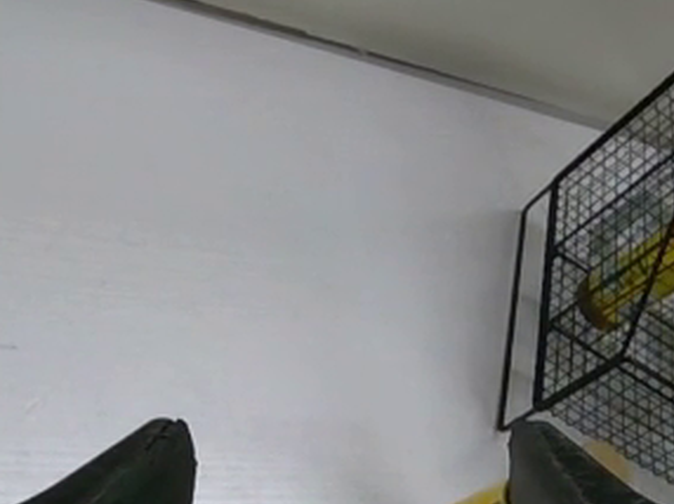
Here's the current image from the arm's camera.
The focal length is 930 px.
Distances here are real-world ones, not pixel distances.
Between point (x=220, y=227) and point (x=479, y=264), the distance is 21 cm.
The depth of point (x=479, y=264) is 68 cm.
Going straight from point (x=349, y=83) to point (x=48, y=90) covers 24 cm.
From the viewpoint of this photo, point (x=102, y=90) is 58 cm away.
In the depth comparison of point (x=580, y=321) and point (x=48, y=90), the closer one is point (x=48, y=90).
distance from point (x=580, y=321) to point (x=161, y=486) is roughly 57 cm
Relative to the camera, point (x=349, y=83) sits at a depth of 71 cm.
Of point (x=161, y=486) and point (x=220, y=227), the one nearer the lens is point (x=161, y=486).
